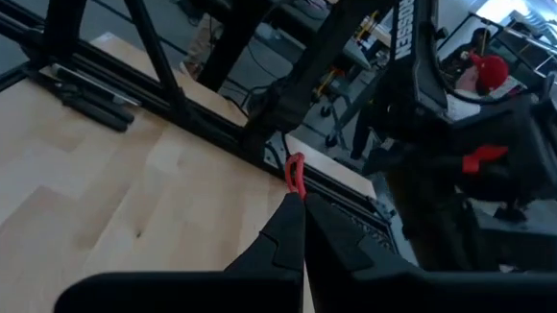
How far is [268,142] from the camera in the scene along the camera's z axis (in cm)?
63.3

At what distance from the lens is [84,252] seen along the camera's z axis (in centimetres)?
32.9

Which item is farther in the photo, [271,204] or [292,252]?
[271,204]

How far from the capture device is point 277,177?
630 millimetres

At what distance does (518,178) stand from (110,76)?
1.888 ft

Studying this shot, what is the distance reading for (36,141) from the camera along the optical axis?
0.38m

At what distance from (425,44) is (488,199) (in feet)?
0.56

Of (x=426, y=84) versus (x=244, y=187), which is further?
(x=244, y=187)

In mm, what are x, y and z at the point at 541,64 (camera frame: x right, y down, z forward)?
(3935, -1376, 4689)

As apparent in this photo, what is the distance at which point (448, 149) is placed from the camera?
0.860 ft

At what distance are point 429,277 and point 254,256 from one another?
0.04m

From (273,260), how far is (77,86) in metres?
0.53

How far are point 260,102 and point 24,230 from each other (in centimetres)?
37.3

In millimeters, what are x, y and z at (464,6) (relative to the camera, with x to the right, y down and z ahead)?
(2813, -2278, 4706)

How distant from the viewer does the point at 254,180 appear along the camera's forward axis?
58.6 centimetres

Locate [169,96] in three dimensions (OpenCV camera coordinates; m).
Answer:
(-0.193, -0.106, 0.546)

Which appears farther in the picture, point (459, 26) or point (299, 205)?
point (459, 26)

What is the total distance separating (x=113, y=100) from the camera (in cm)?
50.1

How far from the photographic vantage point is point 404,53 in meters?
0.32

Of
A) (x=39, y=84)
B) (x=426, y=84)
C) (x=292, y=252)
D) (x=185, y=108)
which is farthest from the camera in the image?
(x=185, y=108)

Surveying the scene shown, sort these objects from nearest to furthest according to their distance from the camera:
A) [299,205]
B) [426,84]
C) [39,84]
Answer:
[299,205]
[426,84]
[39,84]

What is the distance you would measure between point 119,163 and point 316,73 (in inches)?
12.90

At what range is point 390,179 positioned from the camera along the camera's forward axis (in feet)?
0.95
